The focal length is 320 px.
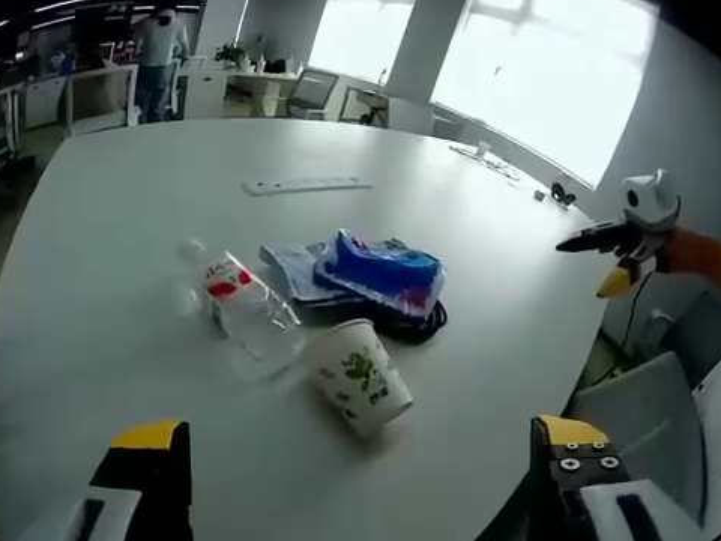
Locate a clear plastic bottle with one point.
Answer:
(241, 304)

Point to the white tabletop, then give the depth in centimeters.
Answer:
(96, 229), 34.1 centimeters

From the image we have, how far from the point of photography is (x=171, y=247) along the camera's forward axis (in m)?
0.36

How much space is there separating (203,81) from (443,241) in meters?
2.95

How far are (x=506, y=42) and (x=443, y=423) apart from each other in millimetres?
2977

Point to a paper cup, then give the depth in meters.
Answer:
[364, 376], 0.233 meters

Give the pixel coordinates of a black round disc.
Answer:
(421, 322)

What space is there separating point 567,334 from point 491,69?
8.760 ft

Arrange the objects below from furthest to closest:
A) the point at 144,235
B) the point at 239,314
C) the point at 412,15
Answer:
1. the point at 412,15
2. the point at 144,235
3. the point at 239,314

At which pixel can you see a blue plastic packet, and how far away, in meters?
(382, 268), 0.359 meters

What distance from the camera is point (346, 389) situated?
0.759 feet

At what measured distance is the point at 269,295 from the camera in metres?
0.28

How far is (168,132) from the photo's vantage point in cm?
71.6

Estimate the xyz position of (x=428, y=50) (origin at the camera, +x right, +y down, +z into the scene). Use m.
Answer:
(0.670, -2.186, 2.536)

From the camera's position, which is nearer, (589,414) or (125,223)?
(589,414)

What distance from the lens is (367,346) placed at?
251mm

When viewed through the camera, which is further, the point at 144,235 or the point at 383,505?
the point at 144,235

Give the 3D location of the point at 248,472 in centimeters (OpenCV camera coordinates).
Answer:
(-8.4, 15.0, 19.1)

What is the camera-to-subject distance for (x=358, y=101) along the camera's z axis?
2990mm

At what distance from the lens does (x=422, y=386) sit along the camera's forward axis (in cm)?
30.5

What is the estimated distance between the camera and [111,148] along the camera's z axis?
1.873 feet

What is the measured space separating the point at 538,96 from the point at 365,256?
100.92 inches
